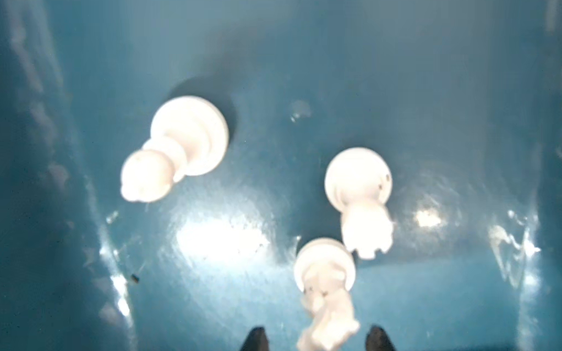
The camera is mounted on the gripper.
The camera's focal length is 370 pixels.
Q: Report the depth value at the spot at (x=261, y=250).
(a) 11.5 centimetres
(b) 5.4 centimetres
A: a
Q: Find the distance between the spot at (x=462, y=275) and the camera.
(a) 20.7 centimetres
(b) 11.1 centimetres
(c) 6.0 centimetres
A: b
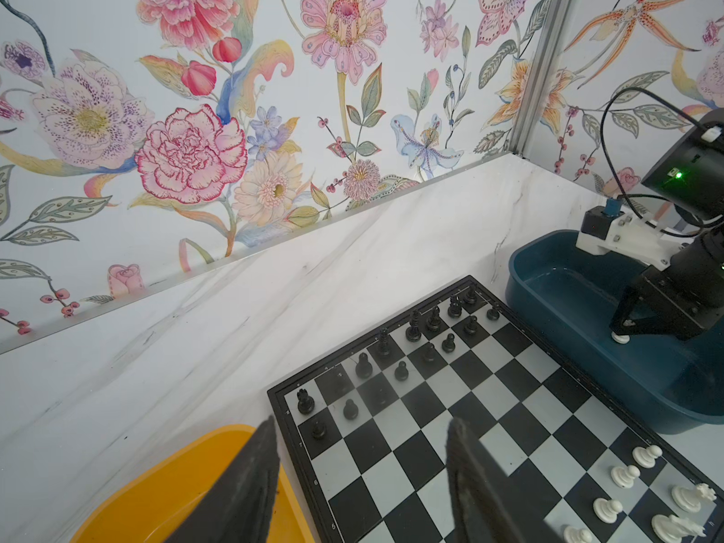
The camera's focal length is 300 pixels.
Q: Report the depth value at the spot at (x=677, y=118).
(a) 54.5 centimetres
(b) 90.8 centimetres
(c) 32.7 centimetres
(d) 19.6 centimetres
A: a
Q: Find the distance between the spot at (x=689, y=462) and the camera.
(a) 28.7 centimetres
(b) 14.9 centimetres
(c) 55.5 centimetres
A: a
